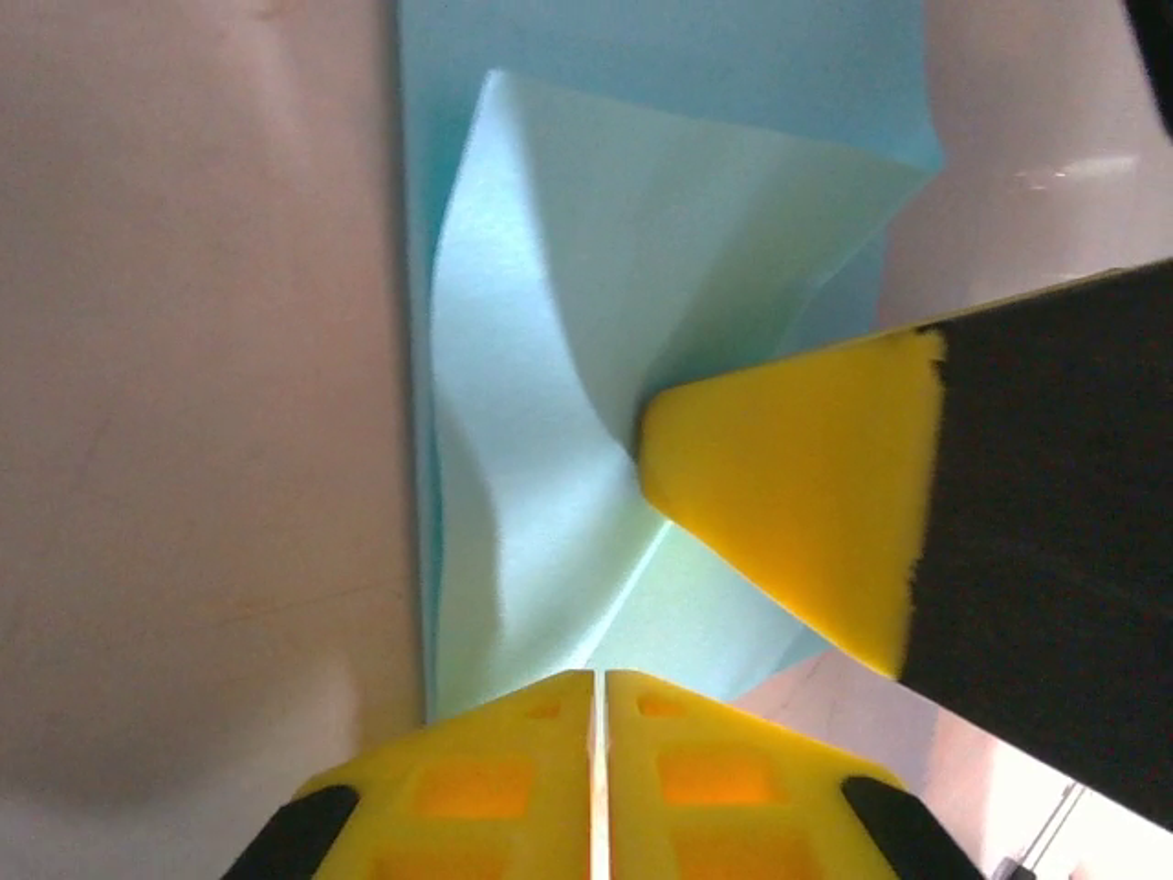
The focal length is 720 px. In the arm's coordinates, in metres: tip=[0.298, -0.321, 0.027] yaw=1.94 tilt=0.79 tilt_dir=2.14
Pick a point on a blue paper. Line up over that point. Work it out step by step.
Blue paper: pixel (633, 252)
Spot straight below the gripper: (559, 681)
Gap right in the image ≈ 0.012 m
Gap up in the image ≈ 0.056 m
Image right, in the arm's axes = (cos(yaw), sin(yaw)) = (cos(1.94), sin(1.94)) = (-0.361, 0.933)
Image up, in the arm's axes = (-sin(yaw), cos(yaw)) = (-0.933, -0.361)
Move = gap right × image right + gap up × image up = 0.012 × (-0.361, 0.933) + 0.056 × (-0.933, -0.361) = (-0.057, -0.009) m
Target = tip + move = (0.298, -0.321) + (-0.057, -0.009) = (0.241, -0.330) m
Length of the move = √((-0.057)² + (-0.009)²) = 0.058 m
Lined up to begin with (within 0.02 m)? 0.058 ≥ 0.02, so no
